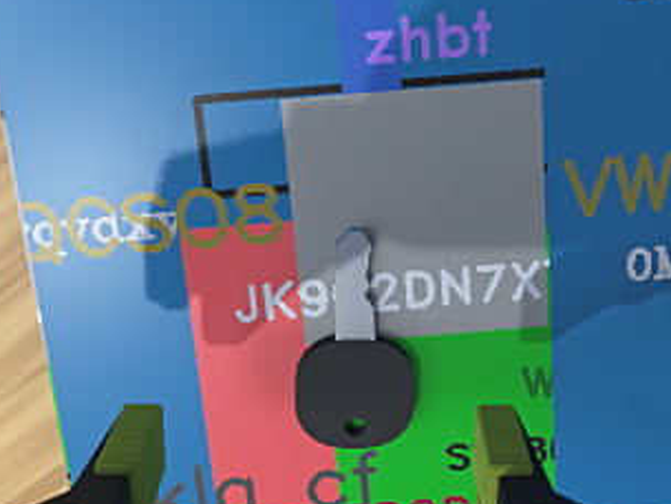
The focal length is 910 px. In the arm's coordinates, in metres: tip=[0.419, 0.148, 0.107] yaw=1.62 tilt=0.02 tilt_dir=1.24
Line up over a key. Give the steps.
Key: pixel (354, 365)
Where the gripper would land: (323, 362)
Error right in the picture ~ 0.006 m
Error up in the picture ~ 0.000 m
Picture right, in the arm's axes = (cos(yaw), sin(yaw)) = (cos(1.62), sin(1.62)) = (-0.049, 0.999)
Picture up, in the arm's axes = (-sin(yaw), cos(yaw)) = (-0.999, -0.049)
Move = error right * picture right + error up * picture up = 0.006 * (-0.049, 0.999) + 0.000 * (-0.999, -0.049) = (0.000, 0.006) m
New position = tip + move = (0.419, 0.148) + (0.000, 0.006) = (0.419, 0.154) m
Distance to move = sqrt(0.000**2 + 0.006**2) = 0.006 m
Lined up before moving (within 0.02 m)? 0.006 < 0.02, so yes
